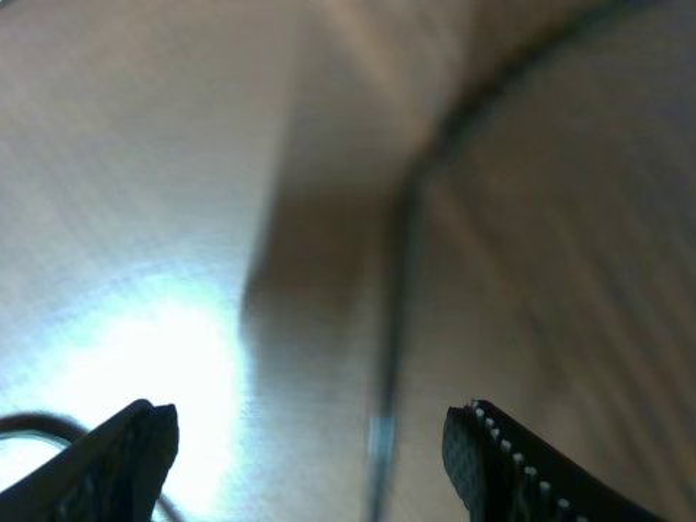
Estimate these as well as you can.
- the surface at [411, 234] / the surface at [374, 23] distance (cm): 5.9
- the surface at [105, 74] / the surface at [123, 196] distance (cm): 3.4
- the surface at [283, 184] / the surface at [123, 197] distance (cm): 4.5
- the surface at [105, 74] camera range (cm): 12.5
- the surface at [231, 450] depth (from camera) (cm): 13.9
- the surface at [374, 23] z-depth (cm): 13.0
